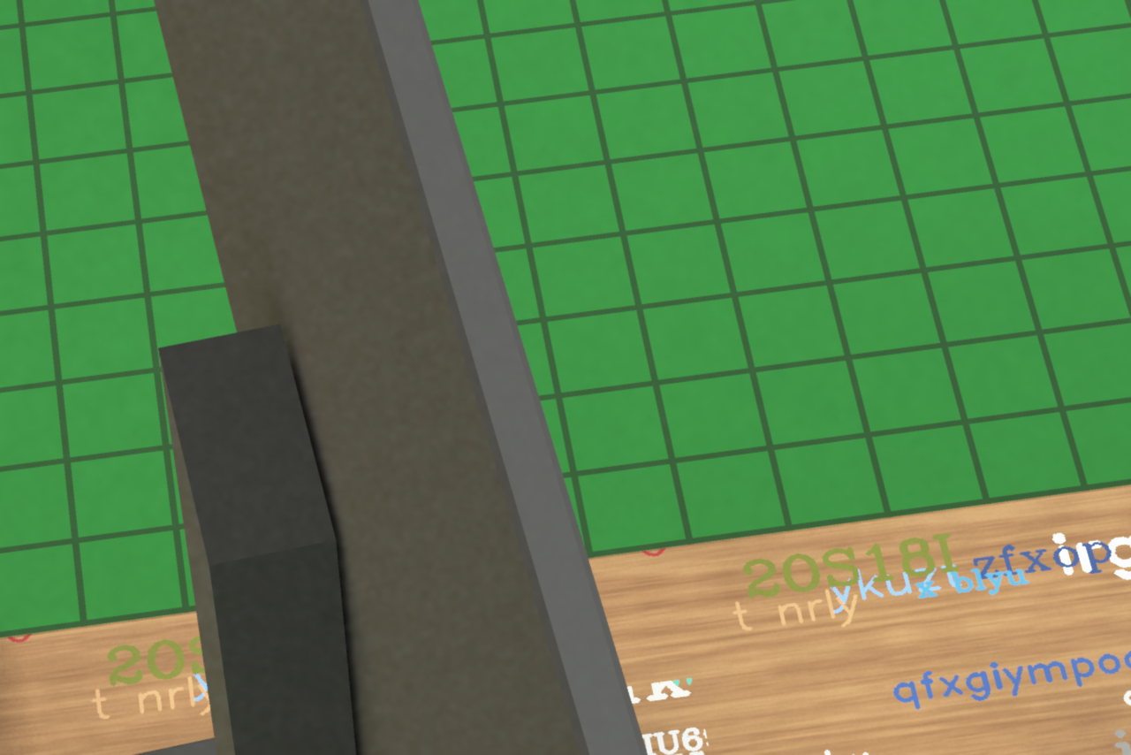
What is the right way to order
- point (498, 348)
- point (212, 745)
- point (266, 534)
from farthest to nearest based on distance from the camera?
point (212, 745) > point (266, 534) > point (498, 348)

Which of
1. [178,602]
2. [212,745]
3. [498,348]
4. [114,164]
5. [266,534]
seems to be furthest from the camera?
[114,164]

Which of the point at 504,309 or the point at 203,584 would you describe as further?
the point at 203,584

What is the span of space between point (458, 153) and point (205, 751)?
0.548 meters

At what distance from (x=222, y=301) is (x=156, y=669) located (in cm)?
118.4

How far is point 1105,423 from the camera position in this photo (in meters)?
2.222

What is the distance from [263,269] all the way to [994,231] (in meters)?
1.483

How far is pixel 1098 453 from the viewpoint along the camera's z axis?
2.210m

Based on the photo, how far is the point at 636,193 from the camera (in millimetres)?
2326

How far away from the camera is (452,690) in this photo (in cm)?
63.4

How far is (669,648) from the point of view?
110.8cm

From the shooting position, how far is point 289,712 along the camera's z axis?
0.831 metres

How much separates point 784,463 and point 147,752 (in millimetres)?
1154

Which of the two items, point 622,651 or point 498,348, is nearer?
point 498,348

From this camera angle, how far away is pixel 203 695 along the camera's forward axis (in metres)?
1.100

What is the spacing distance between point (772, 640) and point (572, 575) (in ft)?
1.985

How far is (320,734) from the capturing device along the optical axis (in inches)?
33.07

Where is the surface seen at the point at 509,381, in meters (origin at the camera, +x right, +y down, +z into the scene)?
(-0.007, 0.001, 0.527)

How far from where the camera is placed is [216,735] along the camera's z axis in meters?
0.919

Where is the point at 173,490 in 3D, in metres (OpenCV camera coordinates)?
(-0.212, 0.061, 2.201)

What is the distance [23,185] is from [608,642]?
73.40 inches

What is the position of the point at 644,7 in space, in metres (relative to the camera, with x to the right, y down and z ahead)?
(0.047, -0.220, 2.414)

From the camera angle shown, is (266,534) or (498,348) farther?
(266,534)
